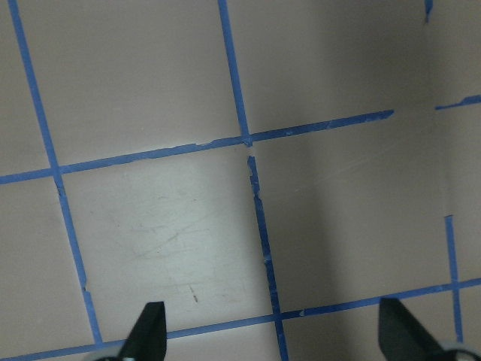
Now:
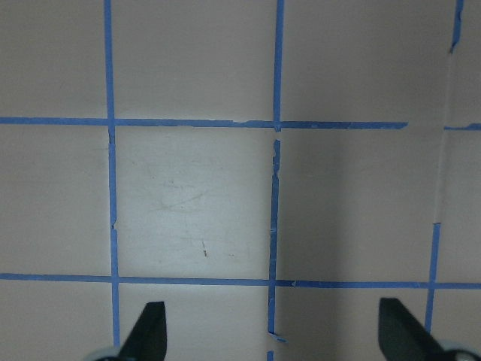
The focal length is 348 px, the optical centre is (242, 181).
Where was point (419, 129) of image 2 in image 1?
[409, 114]
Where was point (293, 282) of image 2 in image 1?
[301, 312]
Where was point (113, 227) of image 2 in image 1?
[85, 289]
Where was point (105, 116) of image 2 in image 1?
[48, 166]
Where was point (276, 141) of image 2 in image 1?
[250, 158]
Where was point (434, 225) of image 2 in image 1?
[445, 218]
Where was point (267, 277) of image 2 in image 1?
[270, 312]
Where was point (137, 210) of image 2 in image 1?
[107, 265]
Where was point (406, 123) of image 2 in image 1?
[392, 111]
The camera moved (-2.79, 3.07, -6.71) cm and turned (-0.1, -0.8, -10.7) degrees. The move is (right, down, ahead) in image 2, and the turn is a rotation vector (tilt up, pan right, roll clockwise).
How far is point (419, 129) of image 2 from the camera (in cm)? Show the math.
In image 1: (409, 114)
Lens distortion: small
Corrected for the turn = (409, 114) rotated by (0.1, 0.8, 10.7) degrees = (425, 146)
Parallax in y = 146 - 129 = 17 px
Pixels from centre = 146 - 181 = -35 px
Depth = (focal length * move down - pixels from centre * move ahead) / parallax = (348 * 3.07 - (-35) * (-6.71)) / 17 = (1068.36 - 234.85) / 17 = 833.51 / 17 = 49.0 cm
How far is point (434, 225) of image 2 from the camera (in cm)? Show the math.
In image 1: (445, 218)
Lens distortion: small
Corrected for the turn = (445, 218) rotated by (0.1, 0.8, 10.7) degrees = (441, 255)
Parallax in y = 255 - 225 = 30 px
Pixels from centre = 255 - 181 = 74 px
Depth = (focal length * move down - pixels from centre * move ahead) / parallax = (348 * 3.07 - 74 * (-6.71)) / 30 = (1068.36 - (-496.54)) / 30 = 1564.9 / 30 = 52.2 cm
